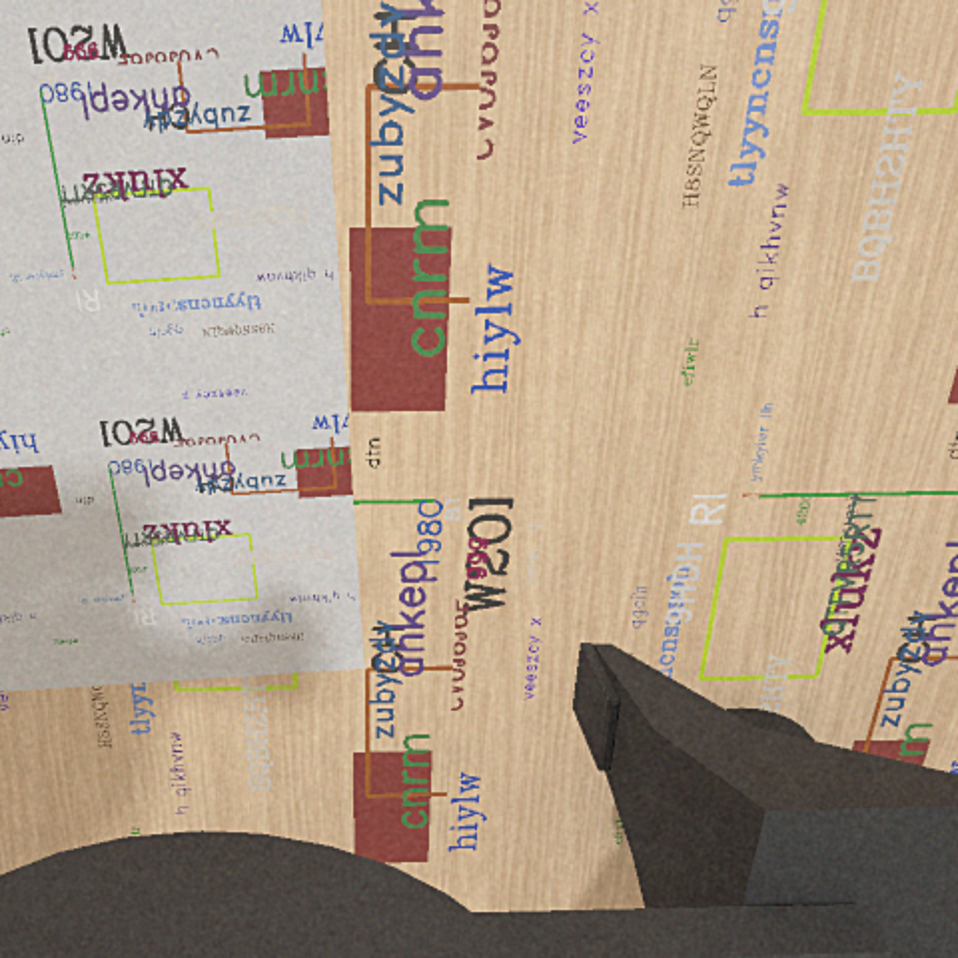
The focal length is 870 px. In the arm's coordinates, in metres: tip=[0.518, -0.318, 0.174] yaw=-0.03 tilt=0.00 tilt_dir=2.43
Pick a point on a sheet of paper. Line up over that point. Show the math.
Sheet of paper: pixel (34, 322)
Spot straight below the gripper: (300, 347)
Offset right in the image ≈ -0.091 m
Offset up in the image ≈ 0.009 m
Image right, in the arm's axes = (cos(yaw), sin(yaw)) = (cos(-0.03), sin(-0.03)) = (1.000, -0.030)
Image up, in the arm's axes = (-sin(yaw), cos(yaw)) = (0.030, 1.000)
Move = offset right * image right + offset up * image up = -0.091 * (1.000, -0.030) + 0.009 * (0.030, 1.000) = (-0.091, 0.012) m
New position = tip + move = (0.518, -0.318) + (-0.091, 0.012) = (0.427, -0.306) m
Distance to move = sqrt((-0.091)^2 + 0.012^2) = 0.092 m
Lined up already (within 0.02 m)? 0.092 >= 0.02, so no
